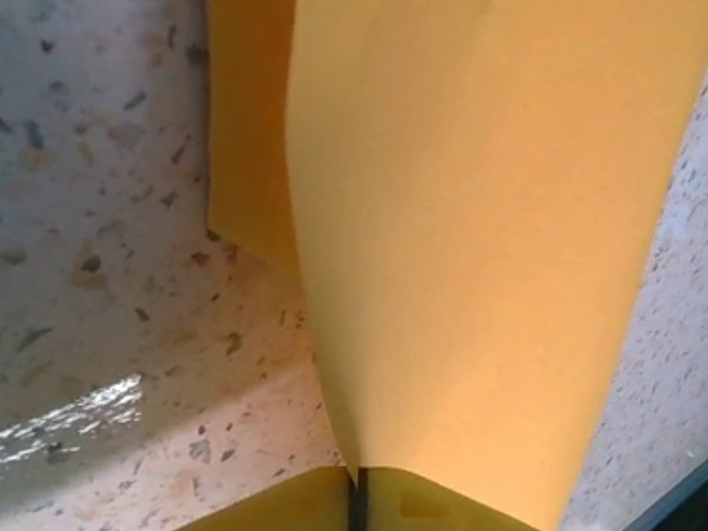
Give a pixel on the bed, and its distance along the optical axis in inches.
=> not in view
